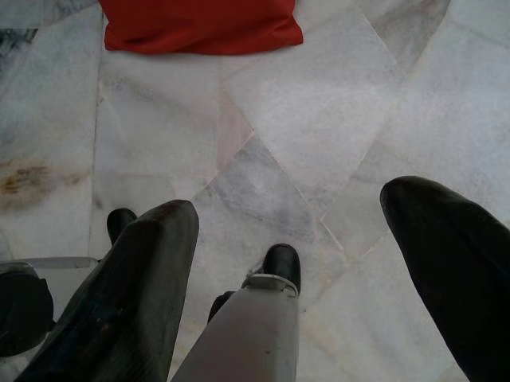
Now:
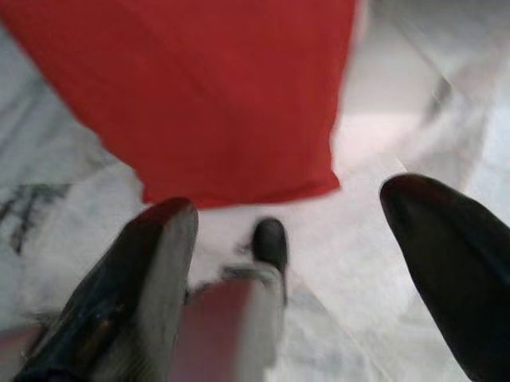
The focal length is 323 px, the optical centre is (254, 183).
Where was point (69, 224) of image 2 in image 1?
[34, 70]
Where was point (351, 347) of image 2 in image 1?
[300, 201]
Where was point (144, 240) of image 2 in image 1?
on the gripper
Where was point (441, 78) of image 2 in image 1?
out of view
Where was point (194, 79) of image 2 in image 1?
out of view
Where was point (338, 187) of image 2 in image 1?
[300, 36]
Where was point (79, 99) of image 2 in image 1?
out of view
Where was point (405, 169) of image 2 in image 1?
[369, 23]
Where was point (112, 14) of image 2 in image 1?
out of view
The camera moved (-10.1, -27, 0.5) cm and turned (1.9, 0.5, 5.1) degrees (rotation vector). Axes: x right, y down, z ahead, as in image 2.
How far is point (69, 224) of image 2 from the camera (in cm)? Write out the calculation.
Match in image 1: (34, 70)
Lens distortion: small
Without the rotation = (34, 70) rotated by (-1.9, -0.5, -5.1) degrees = (23, 101)
Disparity in y = 101 - 224 = -123 px
Pixels from centre = 101 - 183 = -82 px
Depth = (focal length * move down - pixels from centre * move ahead) / disparity = (323 * (-27) - (-82) * 0.5) / (-123) = (-8721 - (-41)) / (-123) = -8680 / (-123) = 70.6 cm
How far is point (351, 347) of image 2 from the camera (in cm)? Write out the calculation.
Match in image 1: (300, 201)
Lens distortion: small
Without the rotation = (300, 201) rotated by (-1.9, -0.5, -5.1) degrees = (299, 208)
Disparity in y = 208 - 347 = -139 px
Pixels from centre = 208 - 183 = 25 px
Depth = (focal length * move down - pixels from centre * move ahead) / disparity = (323 * (-27) - 25 * 0.5) / (-139) = (-8721 - 12.5) / (-139) = -8733.5 / (-139) = 62.8 cm
